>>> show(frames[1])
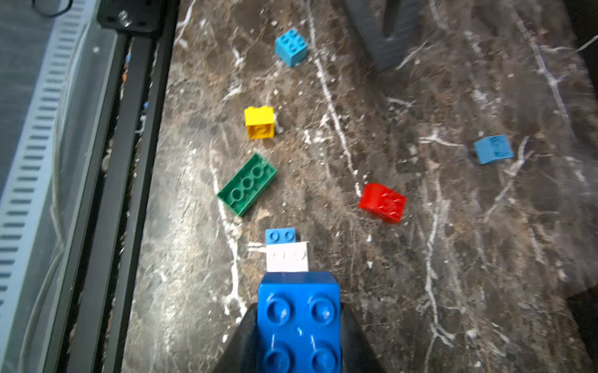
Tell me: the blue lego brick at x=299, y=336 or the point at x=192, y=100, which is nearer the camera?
The blue lego brick at x=299, y=336.
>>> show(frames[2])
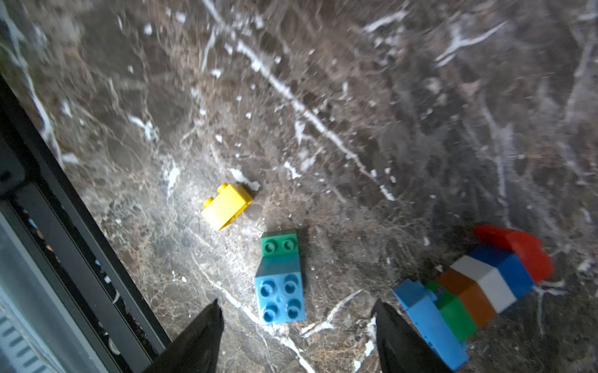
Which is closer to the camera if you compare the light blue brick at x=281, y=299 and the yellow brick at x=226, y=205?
The light blue brick.
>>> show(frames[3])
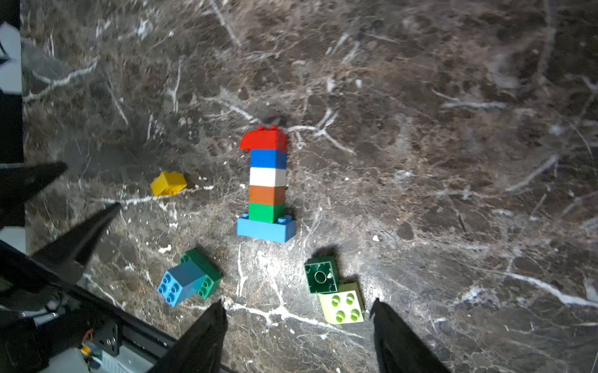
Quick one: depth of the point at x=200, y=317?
81 mm.
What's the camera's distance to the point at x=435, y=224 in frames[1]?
276 mm.
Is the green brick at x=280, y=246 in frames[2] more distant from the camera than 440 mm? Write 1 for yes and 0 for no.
0
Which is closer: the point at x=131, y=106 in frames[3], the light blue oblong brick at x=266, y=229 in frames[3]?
The light blue oblong brick at x=266, y=229 in frames[3].
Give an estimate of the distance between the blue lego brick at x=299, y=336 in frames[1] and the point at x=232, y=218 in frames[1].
182 mm.
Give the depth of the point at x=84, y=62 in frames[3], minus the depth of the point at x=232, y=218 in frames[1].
148 mm.
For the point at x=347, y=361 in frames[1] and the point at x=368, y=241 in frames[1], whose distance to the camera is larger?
The point at x=368, y=241 in frames[1].
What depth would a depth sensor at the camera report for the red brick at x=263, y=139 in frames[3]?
234 mm.
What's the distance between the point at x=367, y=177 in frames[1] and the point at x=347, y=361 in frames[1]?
237 mm.
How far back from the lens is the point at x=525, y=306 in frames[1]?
269 mm.
